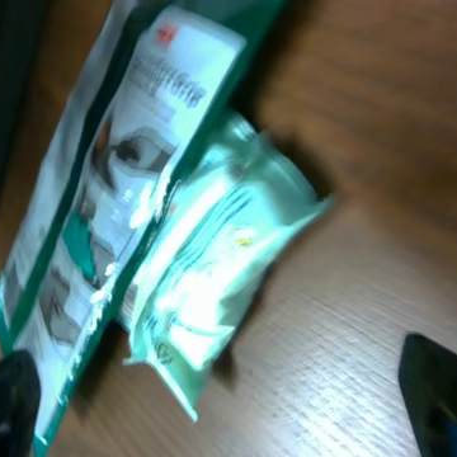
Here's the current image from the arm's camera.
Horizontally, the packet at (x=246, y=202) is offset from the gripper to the right.
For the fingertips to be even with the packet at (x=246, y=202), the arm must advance 2.9 in.
